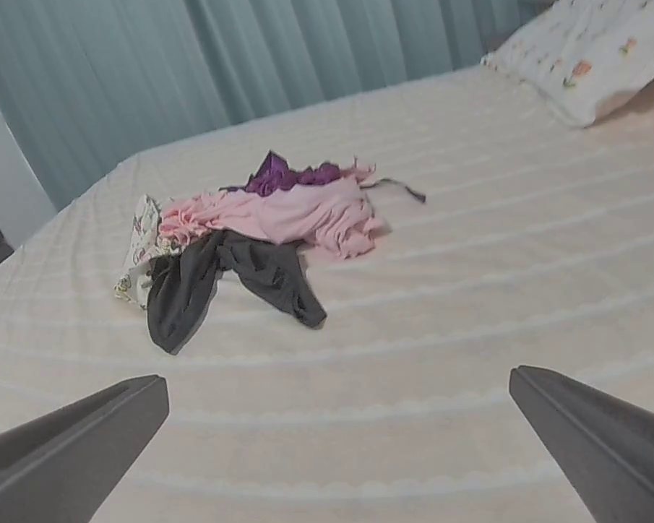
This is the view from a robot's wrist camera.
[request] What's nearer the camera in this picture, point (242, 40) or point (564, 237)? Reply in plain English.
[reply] Point (564, 237) is closer.
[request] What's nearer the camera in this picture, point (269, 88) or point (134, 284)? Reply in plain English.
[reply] Point (134, 284) is closer.
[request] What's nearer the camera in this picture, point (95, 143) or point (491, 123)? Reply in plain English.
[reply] Point (491, 123) is closer.
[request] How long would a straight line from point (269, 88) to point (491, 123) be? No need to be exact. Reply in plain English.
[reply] Approximately 120 centimeters.
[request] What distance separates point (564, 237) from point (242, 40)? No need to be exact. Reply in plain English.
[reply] Just about 160 centimeters.
